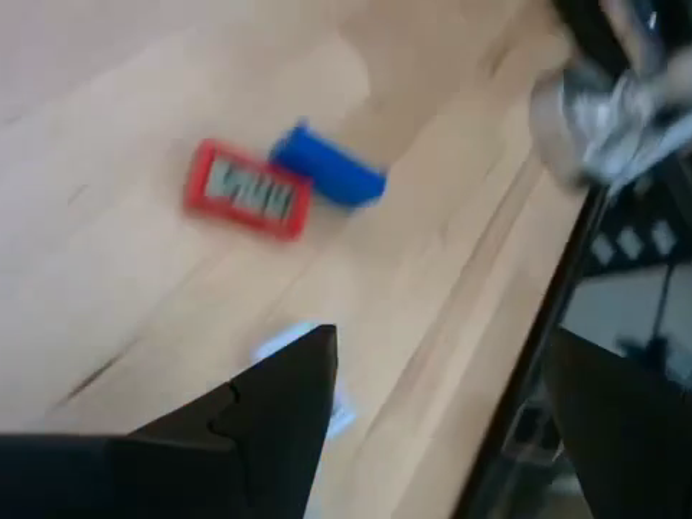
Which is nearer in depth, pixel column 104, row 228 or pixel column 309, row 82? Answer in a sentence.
Between pixel column 104, row 228 and pixel column 309, row 82, the one that comes first in depth is pixel column 104, row 228.
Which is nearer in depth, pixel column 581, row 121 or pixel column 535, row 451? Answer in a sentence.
Between pixel column 581, row 121 and pixel column 535, row 451, the one that comes first in depth is pixel column 535, row 451.
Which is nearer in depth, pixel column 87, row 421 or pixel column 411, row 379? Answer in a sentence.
Between pixel column 87, row 421 and pixel column 411, row 379, the one that comes first in depth is pixel column 87, row 421.
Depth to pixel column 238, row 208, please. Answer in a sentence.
Pixel column 238, row 208 has a depth from the camera of 25.1 centimeters.
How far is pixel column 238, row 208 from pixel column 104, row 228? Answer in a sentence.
A straight line from pixel column 238, row 208 to pixel column 104, row 228 would be 6.2 centimeters long.
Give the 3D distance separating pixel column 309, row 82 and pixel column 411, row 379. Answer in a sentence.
In the real scene, pixel column 309, row 82 and pixel column 411, row 379 are separated by 20.7 centimeters, point to point.
